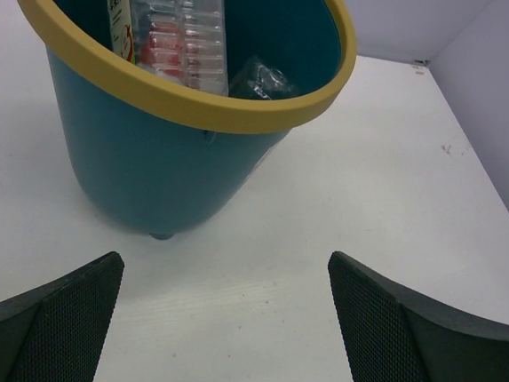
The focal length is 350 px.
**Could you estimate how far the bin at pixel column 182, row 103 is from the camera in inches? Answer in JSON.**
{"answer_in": 7.5}

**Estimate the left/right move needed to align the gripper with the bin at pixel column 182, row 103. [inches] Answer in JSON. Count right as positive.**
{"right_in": -0.9}

